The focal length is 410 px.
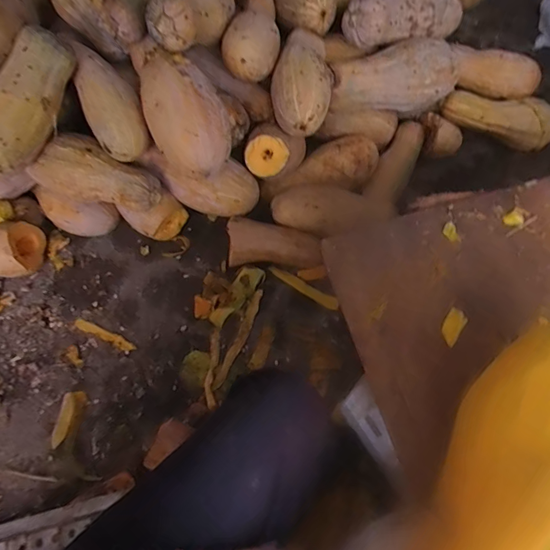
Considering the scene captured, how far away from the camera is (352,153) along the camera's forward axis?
3.197ft

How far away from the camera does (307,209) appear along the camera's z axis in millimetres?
921

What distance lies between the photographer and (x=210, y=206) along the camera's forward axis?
90.3cm

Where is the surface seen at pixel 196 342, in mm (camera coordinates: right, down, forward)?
(-174, 150, 897)

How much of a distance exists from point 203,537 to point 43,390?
2.301 feet

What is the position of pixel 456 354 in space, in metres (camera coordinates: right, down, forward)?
(0.218, 0.095, 0.489)

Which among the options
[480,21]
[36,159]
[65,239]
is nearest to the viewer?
[36,159]

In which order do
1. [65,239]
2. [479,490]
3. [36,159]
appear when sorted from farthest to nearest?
[65,239] > [36,159] > [479,490]

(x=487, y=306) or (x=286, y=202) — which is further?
(x=286, y=202)

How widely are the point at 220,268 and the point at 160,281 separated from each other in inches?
5.80

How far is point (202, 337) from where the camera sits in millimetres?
900

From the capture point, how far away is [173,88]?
0.732m

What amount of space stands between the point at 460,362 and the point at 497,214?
23.1 cm

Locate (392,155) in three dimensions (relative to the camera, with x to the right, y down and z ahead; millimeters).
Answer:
(307, -314, 1064)

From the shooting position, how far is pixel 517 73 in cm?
104.3

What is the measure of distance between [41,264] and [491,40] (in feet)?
5.040

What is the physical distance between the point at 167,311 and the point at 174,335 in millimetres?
66

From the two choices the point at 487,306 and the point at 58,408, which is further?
the point at 58,408

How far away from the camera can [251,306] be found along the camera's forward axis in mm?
927

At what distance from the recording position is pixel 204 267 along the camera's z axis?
3.264ft

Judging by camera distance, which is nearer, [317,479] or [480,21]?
[317,479]

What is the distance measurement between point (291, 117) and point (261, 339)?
470mm

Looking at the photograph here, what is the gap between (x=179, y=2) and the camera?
2.348 feet
